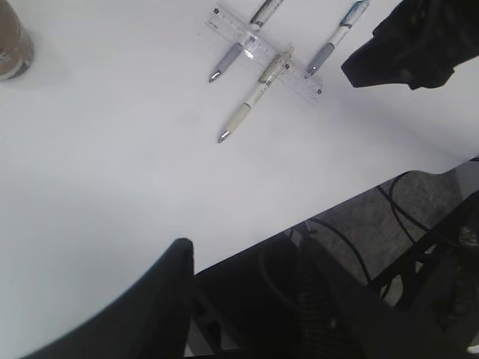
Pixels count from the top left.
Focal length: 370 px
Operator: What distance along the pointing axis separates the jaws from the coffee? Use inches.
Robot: Around 8.6 in.
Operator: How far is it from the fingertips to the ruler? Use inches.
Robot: Around 14.2 in.
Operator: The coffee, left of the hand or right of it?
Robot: Left.
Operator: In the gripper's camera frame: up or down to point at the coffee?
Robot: Up.
